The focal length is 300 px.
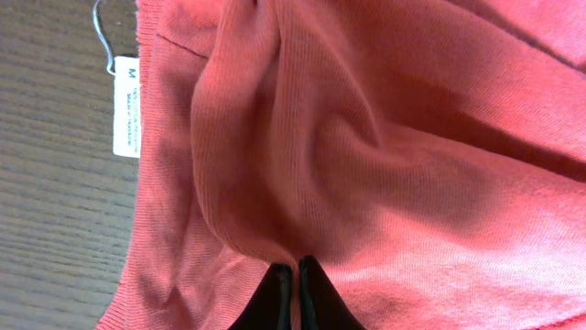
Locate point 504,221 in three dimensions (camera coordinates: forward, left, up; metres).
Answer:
(0.095, -0.068, -0.018)

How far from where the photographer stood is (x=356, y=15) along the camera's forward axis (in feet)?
0.282

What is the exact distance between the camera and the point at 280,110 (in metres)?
0.088

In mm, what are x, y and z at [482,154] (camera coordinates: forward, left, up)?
(94, -60, 4)

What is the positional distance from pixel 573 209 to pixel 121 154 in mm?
149

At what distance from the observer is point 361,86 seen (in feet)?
0.298

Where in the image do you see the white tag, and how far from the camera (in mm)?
[127,104], 95 mm

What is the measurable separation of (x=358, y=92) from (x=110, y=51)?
0.077 metres

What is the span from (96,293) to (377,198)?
111 millimetres

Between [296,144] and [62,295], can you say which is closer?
[296,144]

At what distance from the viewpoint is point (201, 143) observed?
0.286ft

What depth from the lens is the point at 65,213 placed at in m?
0.105

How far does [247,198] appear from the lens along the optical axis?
0.307 ft

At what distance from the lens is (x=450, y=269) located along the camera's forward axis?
0.103m

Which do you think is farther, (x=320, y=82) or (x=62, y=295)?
(x=62, y=295)

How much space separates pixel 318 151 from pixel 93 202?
81 mm

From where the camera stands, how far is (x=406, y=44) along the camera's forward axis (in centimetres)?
8.9
